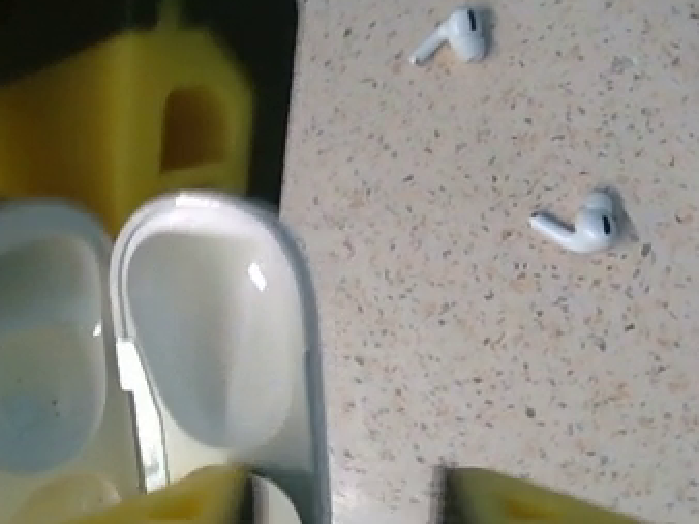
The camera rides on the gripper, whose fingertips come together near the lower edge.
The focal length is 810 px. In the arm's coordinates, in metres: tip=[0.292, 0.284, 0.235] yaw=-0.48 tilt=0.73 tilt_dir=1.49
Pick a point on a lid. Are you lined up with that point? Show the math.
Lid: at (216, 324)
Where the gripper would land if lowered vertically: (350, 506)
Gap right in the picture ~ -0.009 m
Gap up in the picture ~ 0.020 m
Picture right, in the arm's axes = (cos(yaw), sin(yaw)) = (cos(-0.48), sin(-0.48)) = (0.887, -0.462)
Picture up, in the arm's axes = (-sin(yaw), cos(yaw)) = (0.462, 0.887)
Move = gap right * picture right + gap up * picture up = -0.009 * (0.887, -0.462) + 0.020 * (0.462, 0.887) = (0.001, 0.022) m
New position = tip + move = (0.292, 0.284) + (0.001, 0.022) = (0.293, 0.306) m
Length of the move = sqrt(0.001**2 + 0.022**2) = 0.022 m
Lined up (within 0.02 m)? 0.022 >= 0.02, so no
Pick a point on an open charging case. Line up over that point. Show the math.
Open charging case: at (27, 363)
Where the gripper would land if lowered vertically: (350, 506)
Gap right in the picture ~ -0.028 m
Gap up in the picture ~ 0.016 m
Picture right, in the arm's axes = (cos(yaw), sin(yaw)) = (cos(-0.48), sin(-0.48)) = (0.887, -0.462)
Picture up, in the arm's axes = (-sin(yaw), cos(yaw)) = (0.462, 0.887)
Move = gap right * picture right + gap up * picture up = -0.028 * (0.887, -0.462) + 0.016 * (0.462, 0.887) = (-0.017, 0.027) m
New position = tip + move = (0.292, 0.284) + (-0.017, 0.027) = (0.275, 0.311) m
Length of the move = sqrt((-0.017)**2 + 0.027**2) = 0.032 m
Already lined up (within 0.02 m)? 0.032 >= 0.02, so no
